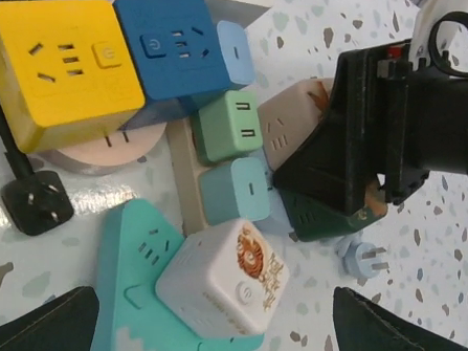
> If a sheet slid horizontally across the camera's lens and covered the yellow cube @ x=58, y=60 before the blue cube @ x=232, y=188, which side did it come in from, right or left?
left
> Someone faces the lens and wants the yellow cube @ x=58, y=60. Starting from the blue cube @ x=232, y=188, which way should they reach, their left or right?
right
